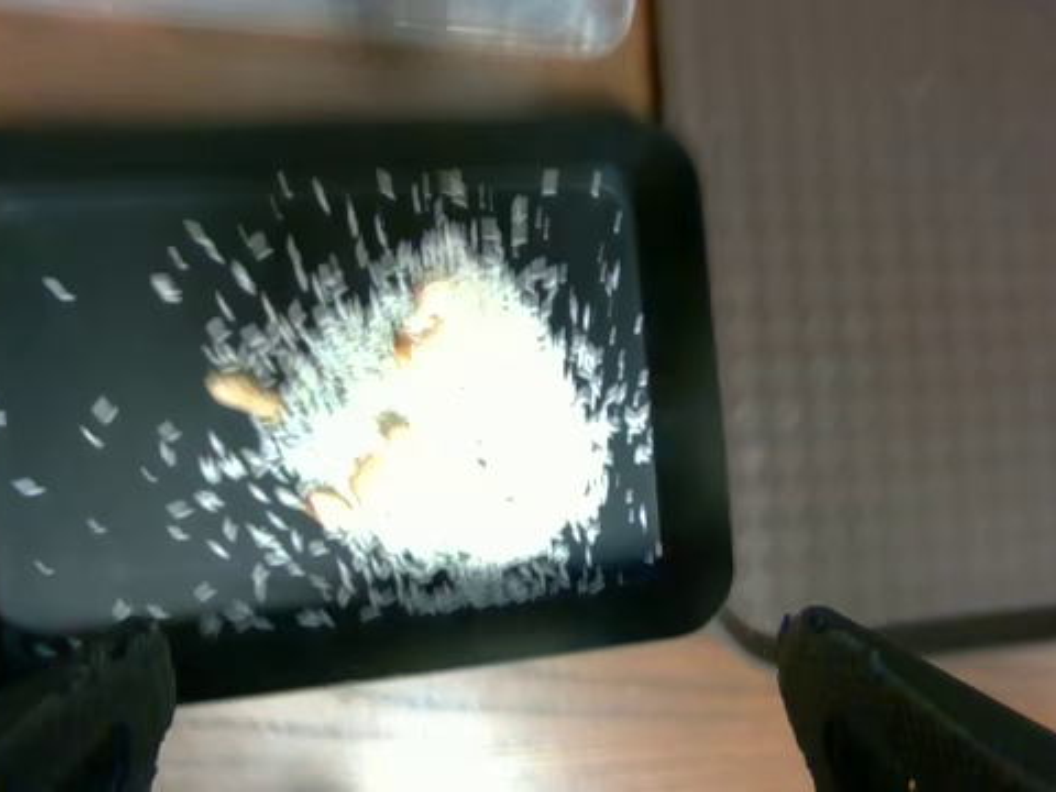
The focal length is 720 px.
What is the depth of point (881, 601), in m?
0.302
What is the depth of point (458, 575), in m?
0.274
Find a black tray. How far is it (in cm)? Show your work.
Position in the image: (12, 205)
Edges: (279, 126), (320, 683)
Size in the image = √((320 − 279)² + (683 − 126)²) = 559 px
Physical size ≈ 20.9 cm
Depth = focal length × physical size ÷ size in the image = 720 × 20.9 ÷ 559 = 26.9 cm
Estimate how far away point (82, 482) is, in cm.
25.5
